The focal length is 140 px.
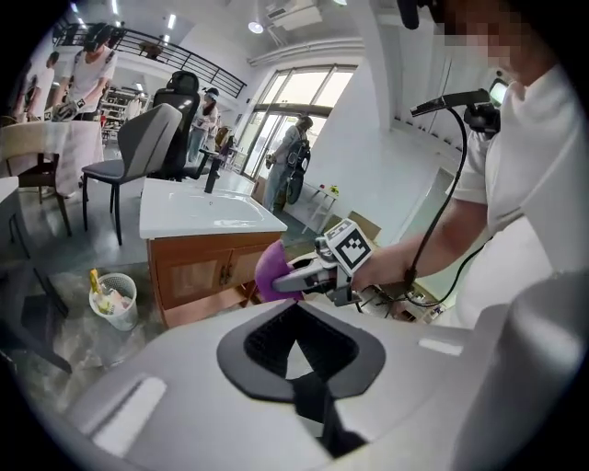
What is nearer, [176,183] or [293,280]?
[293,280]

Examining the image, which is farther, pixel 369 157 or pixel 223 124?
pixel 223 124

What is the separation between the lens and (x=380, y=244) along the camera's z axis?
7.773 feet

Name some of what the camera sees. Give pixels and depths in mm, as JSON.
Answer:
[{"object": "cloth", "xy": [268, 273], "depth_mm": 256}, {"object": "cabinet", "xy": [198, 268], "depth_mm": 474}]

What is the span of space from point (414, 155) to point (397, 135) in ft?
1.71

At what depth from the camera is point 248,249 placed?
0.66 meters

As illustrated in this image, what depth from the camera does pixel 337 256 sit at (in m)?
0.21

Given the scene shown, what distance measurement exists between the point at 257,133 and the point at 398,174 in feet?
15.45

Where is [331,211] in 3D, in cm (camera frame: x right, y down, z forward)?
(79.3, -48.6, 284.6)

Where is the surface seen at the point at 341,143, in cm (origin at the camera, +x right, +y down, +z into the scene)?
(103.4, -196.0, 260.9)

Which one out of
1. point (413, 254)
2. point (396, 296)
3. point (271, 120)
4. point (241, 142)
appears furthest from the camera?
point (241, 142)

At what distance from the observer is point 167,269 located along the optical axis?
369 mm

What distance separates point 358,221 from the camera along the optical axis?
257.1 centimetres

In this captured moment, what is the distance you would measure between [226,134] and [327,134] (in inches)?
159.01

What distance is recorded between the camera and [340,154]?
8.708 feet

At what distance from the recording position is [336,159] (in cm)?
271.2

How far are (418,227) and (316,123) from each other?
11.967ft

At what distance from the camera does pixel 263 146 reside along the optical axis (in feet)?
14.09
